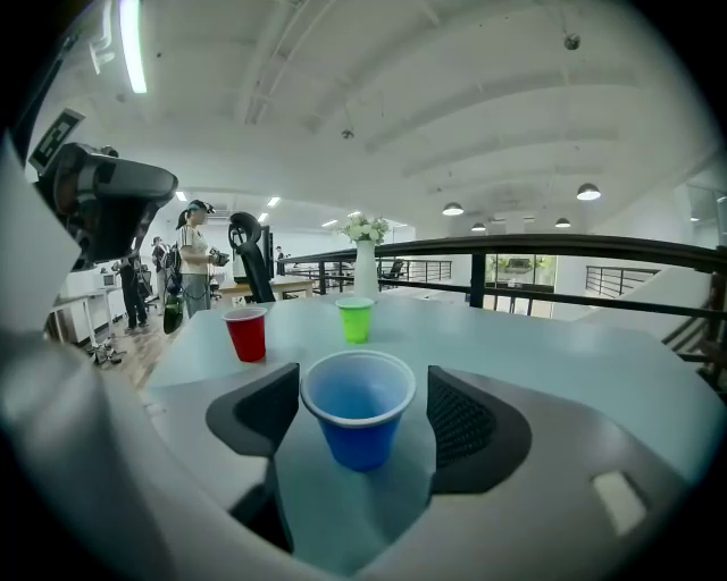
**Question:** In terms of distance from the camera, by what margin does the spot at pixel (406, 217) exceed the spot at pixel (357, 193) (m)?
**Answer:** The spot at pixel (406, 217) is 1.22 m farther back.

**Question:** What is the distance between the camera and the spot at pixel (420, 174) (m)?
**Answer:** That's 4.22 m.

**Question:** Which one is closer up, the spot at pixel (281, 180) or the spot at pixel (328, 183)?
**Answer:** The closer one is the spot at pixel (281, 180).

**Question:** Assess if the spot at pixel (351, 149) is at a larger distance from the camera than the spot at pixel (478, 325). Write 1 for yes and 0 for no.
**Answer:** 1

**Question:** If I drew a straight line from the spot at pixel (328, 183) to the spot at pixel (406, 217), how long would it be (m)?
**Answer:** That's roughly 2.63 m.

